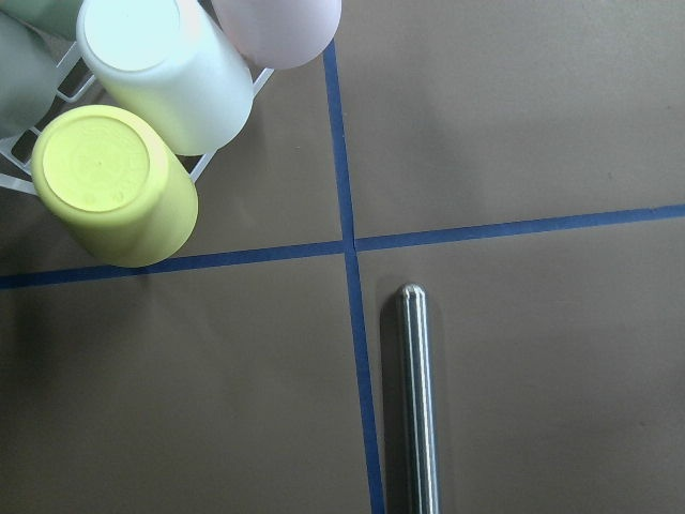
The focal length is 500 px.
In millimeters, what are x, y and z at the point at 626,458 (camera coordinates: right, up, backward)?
(214, -151, -375)

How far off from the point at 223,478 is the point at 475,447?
190mm

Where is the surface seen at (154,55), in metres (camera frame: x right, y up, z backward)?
(-0.084, 0.091, -0.221)

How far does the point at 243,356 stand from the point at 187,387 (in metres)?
0.05

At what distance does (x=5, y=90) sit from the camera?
0.904ft

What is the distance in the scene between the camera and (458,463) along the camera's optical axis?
373 millimetres

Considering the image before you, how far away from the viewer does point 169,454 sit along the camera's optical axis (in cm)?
36.9

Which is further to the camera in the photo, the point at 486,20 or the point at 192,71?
the point at 486,20

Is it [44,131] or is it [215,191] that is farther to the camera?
[215,191]

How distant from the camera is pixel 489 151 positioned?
38.2 centimetres

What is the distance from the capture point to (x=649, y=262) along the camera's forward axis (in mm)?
381

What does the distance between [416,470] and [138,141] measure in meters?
0.28

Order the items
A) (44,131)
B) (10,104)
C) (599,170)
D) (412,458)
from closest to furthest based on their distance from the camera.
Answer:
(44,131) → (10,104) → (412,458) → (599,170)

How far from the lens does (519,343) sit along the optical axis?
377mm

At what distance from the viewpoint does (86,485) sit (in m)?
0.37

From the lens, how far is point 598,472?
0.37m

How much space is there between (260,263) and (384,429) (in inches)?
6.12

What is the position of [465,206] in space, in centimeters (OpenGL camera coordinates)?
(9.3, 4.1, -38.0)

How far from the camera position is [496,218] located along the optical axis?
1.248 ft

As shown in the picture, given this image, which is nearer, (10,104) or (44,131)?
(44,131)

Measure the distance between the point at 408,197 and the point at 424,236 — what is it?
3.2 centimetres

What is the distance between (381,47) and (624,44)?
0.624ft

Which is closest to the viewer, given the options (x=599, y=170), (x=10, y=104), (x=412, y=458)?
(x=10, y=104)
